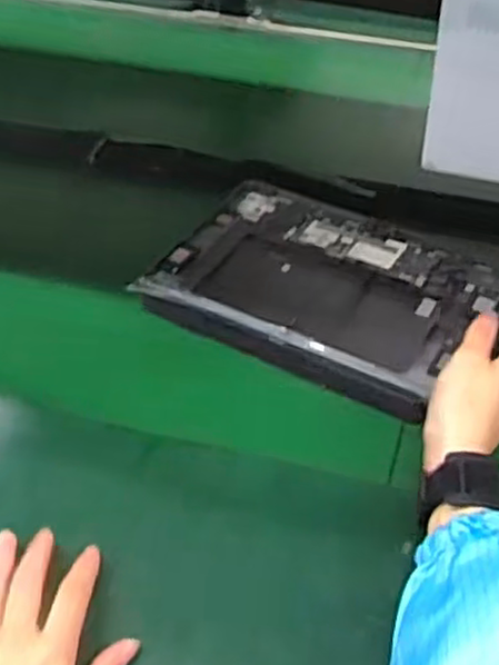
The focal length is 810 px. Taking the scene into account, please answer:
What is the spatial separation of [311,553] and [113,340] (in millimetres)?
219

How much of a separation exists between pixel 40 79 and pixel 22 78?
0.029m

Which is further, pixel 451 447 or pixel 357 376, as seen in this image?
pixel 357 376

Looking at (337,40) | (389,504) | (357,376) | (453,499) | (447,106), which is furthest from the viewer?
(337,40)

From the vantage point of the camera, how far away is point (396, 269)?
63.3cm

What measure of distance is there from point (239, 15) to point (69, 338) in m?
0.599

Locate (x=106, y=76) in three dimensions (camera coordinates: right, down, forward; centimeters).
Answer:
(-22.0, -39.4, 127.4)

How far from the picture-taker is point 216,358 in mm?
586

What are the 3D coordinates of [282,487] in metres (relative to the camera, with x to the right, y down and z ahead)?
(0.022, 0.100, 0.518)

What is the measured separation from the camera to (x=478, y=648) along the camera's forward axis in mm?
354

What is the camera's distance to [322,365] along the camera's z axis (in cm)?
56.5

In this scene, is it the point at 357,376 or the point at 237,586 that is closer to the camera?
the point at 237,586

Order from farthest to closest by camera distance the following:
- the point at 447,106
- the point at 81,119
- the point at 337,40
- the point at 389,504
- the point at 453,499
the point at 81,119 > the point at 337,40 > the point at 447,106 > the point at 389,504 > the point at 453,499

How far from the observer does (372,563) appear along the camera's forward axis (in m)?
0.465

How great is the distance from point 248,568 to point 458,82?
1.271 ft

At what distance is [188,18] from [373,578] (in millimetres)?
812

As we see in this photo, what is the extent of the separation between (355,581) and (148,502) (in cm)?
14.2

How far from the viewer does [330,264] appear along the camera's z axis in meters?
0.644

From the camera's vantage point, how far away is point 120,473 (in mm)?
527

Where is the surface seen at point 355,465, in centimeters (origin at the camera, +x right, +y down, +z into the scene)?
(7.0, 8.8, 52.9)

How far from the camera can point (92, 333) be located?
0.598 meters

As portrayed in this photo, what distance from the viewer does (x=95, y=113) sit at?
1297 mm

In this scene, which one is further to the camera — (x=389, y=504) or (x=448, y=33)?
(x=448, y=33)
